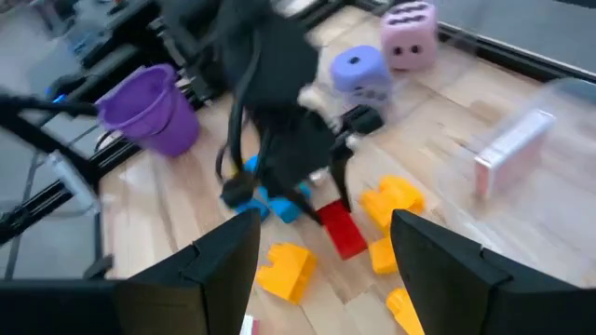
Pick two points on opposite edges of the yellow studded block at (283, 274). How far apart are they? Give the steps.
Real span ≈ 6.2 cm
Edge pixels: (275, 294), (296, 245)
Span in the image = sqrt((296 - 275)^2 + (294 - 245)^2) = 53 px
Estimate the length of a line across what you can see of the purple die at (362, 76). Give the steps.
Real span ≈ 8.8 cm
Edge pixels: (331, 76), (390, 76)
Span in the image = 390 - 331 = 59 px
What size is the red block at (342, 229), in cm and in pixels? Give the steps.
Real span ≈ 6.3 cm
Edge pixels: (329, 204), (355, 254)
Span in the image = sqrt((355 - 329)^2 + (254 - 204)^2) = 56 px
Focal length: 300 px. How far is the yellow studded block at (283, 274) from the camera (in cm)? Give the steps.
Depth = focal length * real span / span in the image = 300 * 6.2 / 53 = 35.1 cm
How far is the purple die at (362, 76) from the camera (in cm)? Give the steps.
Depth = focal length * real span / span in the image = 300 * 8.8 / 59 = 44.7 cm
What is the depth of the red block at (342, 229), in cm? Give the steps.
Depth = focal length * real span / span in the image = 300 * 6.3 / 56 = 33.8 cm
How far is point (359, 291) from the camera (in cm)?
35.4
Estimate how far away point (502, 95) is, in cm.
43.4
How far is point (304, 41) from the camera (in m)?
0.212
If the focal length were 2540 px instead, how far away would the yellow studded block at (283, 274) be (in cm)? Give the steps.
Depth = focal length * real span / span in the image = 2540 * 6.2 / 53 = 297.1 cm
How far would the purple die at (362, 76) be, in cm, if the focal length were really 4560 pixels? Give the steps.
Depth = focal length * real span / span in the image = 4560 * 8.8 / 59 = 680.1 cm
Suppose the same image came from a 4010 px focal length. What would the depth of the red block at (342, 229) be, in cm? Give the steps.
Depth = focal length * real span / span in the image = 4010 * 6.3 / 56 = 451.1 cm
